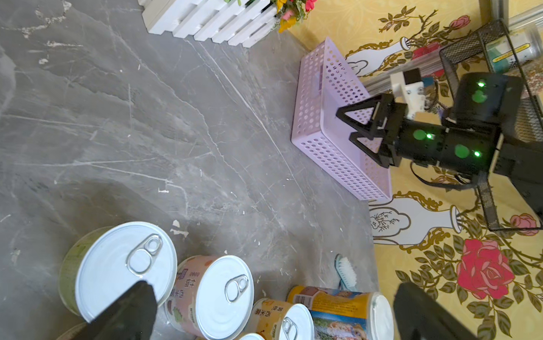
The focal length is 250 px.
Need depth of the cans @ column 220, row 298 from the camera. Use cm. Around 26.8 centimeters.
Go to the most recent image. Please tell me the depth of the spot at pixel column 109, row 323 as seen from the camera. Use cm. Somewhere near 7.9 centimeters.
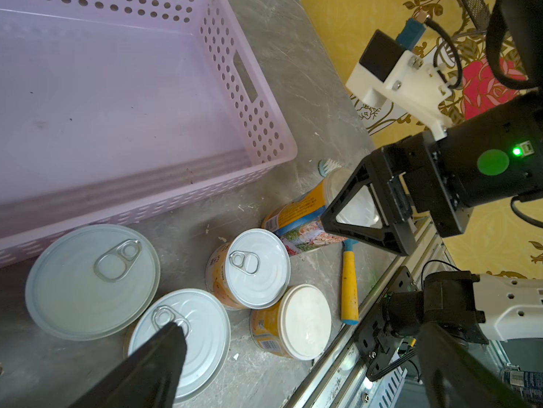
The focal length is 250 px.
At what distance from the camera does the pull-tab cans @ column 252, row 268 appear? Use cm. Looks like 25.6 centimeters.
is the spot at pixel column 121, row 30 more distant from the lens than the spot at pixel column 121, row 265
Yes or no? yes
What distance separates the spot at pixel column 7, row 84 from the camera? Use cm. Roughly 25.5 centimeters from the viewpoint.
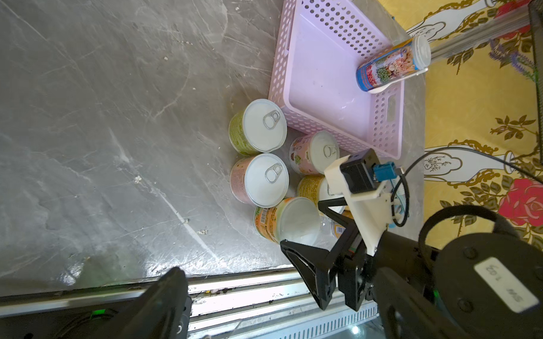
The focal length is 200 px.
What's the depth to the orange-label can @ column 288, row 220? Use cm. Depth: 28.5 centimeters.
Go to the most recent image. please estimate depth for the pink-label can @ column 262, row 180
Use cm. It's 29.2 centimeters away.
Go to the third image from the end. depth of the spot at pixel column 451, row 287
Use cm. Maybe 66.7 centimeters.
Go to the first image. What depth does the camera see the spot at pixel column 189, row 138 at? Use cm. Roughly 33.8 centimeters from the viewpoint.
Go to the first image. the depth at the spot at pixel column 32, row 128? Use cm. The camera is 22.2 centimeters from the spot at pixel column 32, row 128.
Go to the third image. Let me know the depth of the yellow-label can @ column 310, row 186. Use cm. Roughly 36.9 centimeters.
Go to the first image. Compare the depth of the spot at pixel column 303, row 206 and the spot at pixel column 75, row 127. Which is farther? The more distant is the spot at pixel column 303, row 206.
